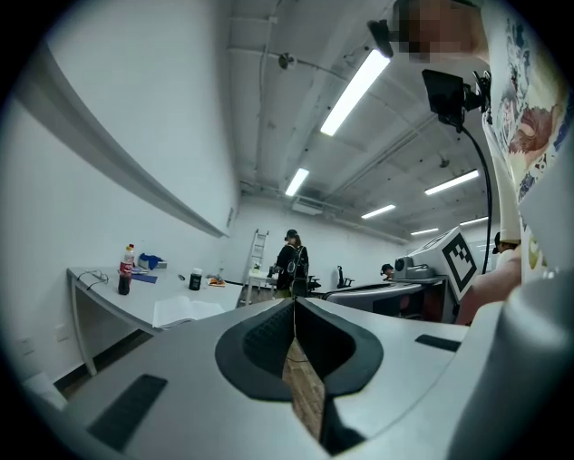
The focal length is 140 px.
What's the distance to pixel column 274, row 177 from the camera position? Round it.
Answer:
375 centimeters
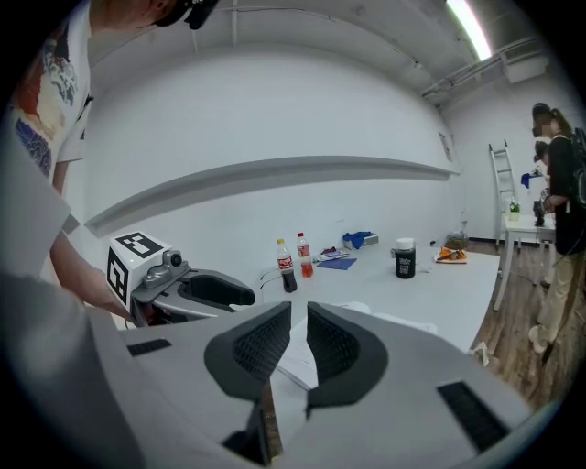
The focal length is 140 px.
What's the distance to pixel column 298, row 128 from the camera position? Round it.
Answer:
90 centimeters
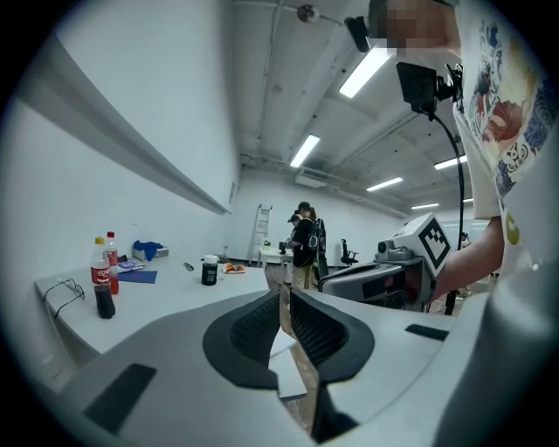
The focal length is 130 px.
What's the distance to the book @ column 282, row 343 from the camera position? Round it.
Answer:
32 centimeters
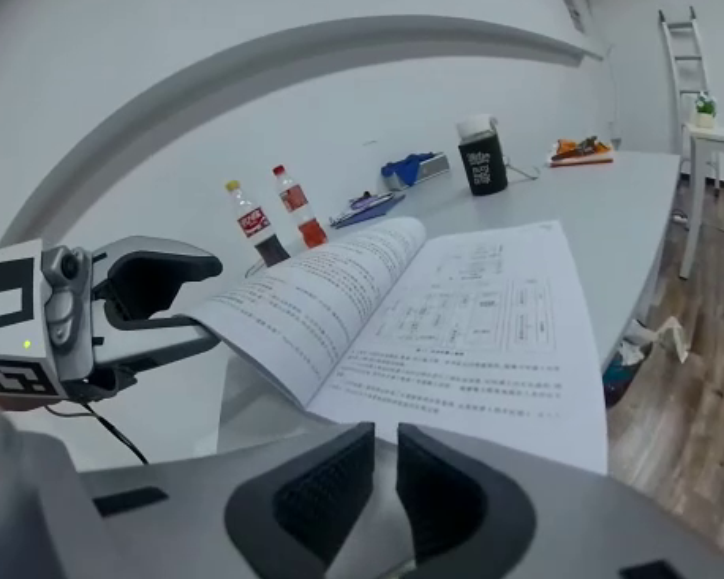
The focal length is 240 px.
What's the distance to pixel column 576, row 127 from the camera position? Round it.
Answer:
150 centimeters
